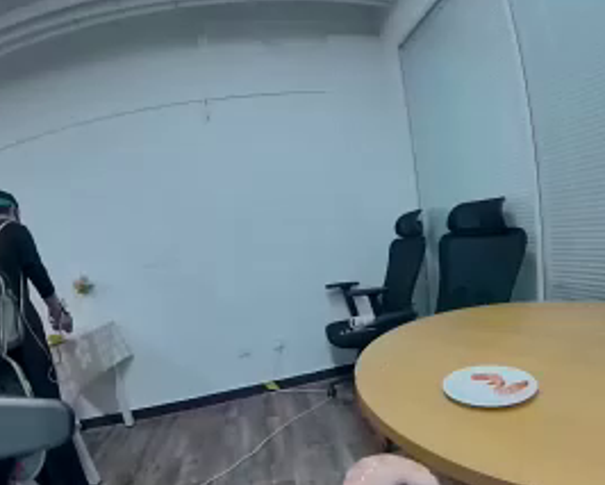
Q1. How far into the scene is point <228, 62>, counting from the camera (m)? No need to be exact.
A1. Close to 2.4 metres.

Q2. Tell me the distance from the viewpoint to point <89, 222>. Use m. No need to be exact.
A2. Its depth is about 2.2 metres.

Q3. Looking at this photo, is point <296, 167> or the plate at <490, 388> farther from where the picture was taken?
A3. Point <296, 167>.

Q4. Let me know whether point <219, 262> is farther from the camera than 1 metre.
A4. Yep.

Q5. distance from the plate at <490, 388> to point <296, 167> (m)? No need to be exact.
A5. The distance is about 2.1 metres.

